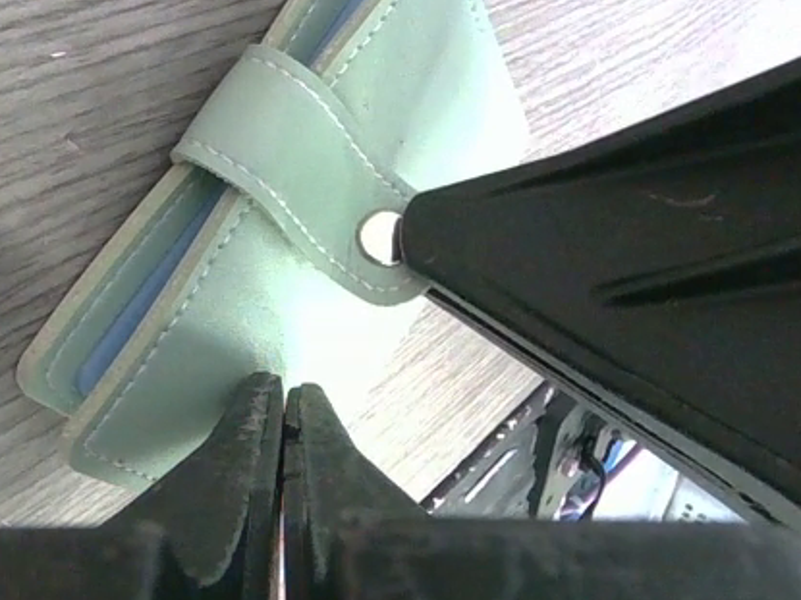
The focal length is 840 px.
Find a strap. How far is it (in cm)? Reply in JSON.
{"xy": [271, 137], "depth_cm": 12.4}
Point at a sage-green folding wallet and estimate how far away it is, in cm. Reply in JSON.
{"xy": [361, 112], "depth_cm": 13.6}
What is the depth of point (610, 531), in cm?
3.4
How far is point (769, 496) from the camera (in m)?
0.097
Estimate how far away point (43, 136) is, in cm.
11.2
